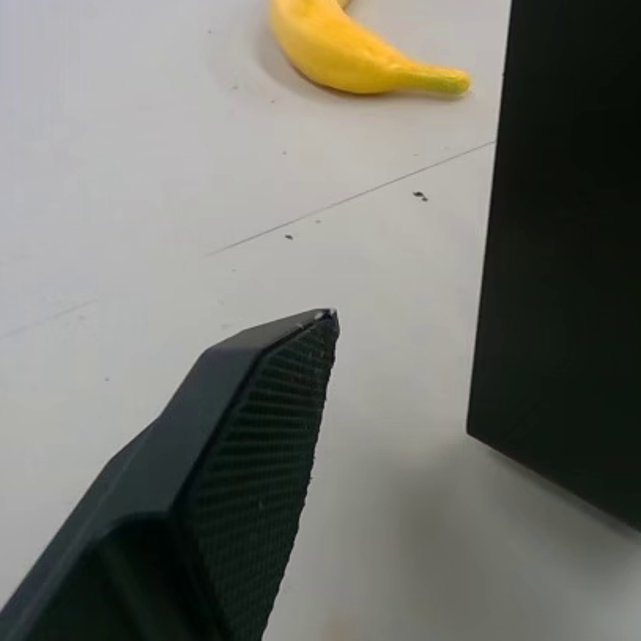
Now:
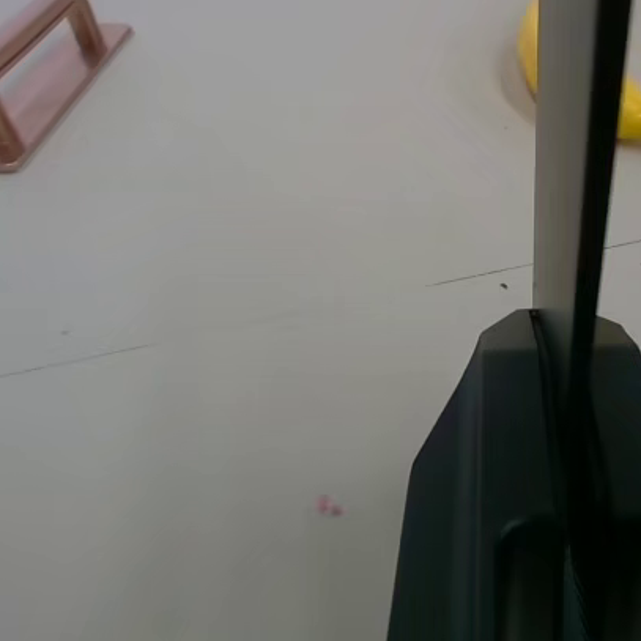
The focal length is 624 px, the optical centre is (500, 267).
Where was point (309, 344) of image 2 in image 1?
[95, 329]
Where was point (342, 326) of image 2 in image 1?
[127, 306]
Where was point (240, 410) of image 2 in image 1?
[28, 405]
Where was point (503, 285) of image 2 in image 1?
[288, 237]
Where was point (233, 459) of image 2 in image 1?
[29, 449]
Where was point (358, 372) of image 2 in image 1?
[151, 342]
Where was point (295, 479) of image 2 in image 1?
[100, 448]
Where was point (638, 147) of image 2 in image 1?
[398, 97]
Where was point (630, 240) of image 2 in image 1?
[398, 177]
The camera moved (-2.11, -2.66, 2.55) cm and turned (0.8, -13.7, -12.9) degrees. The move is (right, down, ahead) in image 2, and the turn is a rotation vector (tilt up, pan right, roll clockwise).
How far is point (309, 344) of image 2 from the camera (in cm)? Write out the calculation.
Match in image 1: (95, 329)
Lens distortion: small
Corrected for the turn = (95, 329) rotated by (-0.8, 13.7, 12.9) degrees = (277, 264)
Disparity in y = 264 - 344 = -80 px
Pixels from centre = 264 - 267 = -3 px
Depth = (focal length * move down - pixels from centre * move ahead) / disparity = (624 * (-2.66) - (-3) * 2.55) / (-80) = (-1659.84 - (-7.65)) / (-80) = -1652.19 / (-80) = 20.7 cm
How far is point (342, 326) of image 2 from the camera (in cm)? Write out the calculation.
Match in image 1: (127, 306)
Lens distortion: small
Corrected for the turn = (127, 306) rotated by (-0.8, 13.7, 12.9) degrees = (306, 250)
Disparity in y = 250 - 326 = -76 px
Pixels from centre = 250 - 267 = -17 px
Depth = (focal length * move down - pixels from centre * move ahead) / disparity = (624 * (-2.66) - (-17) * 2.55) / (-76) = (-1659.84 - (-43.35)) / (-76) = -1616.49 / (-76) = 21.3 cm
